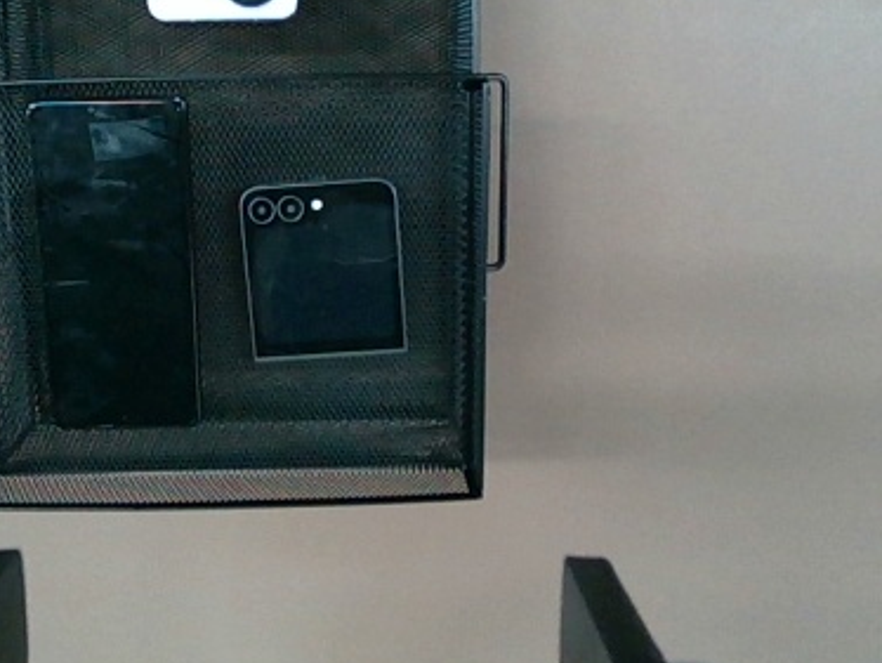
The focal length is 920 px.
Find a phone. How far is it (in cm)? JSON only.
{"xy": [107, 159], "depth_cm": 41.4}
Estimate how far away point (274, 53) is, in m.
0.53
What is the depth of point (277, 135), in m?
0.42
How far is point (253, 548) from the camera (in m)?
0.60
